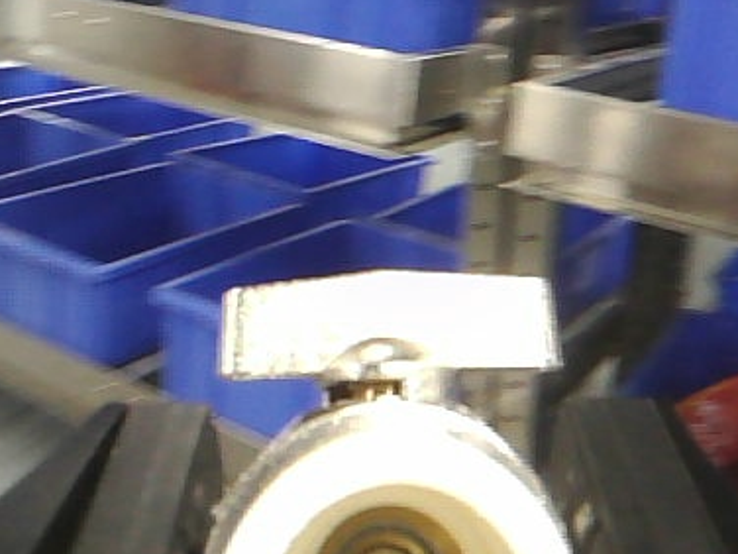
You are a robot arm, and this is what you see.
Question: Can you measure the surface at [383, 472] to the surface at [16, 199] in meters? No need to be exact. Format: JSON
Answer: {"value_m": 1.72}

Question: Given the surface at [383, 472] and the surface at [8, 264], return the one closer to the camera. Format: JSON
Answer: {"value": "surface at [383, 472]"}

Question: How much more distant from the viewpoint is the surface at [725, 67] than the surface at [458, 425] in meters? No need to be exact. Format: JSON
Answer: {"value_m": 0.69}

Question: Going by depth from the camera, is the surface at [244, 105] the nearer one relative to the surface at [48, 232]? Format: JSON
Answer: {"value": true}

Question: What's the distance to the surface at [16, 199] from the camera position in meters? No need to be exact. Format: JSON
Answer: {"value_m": 1.70}

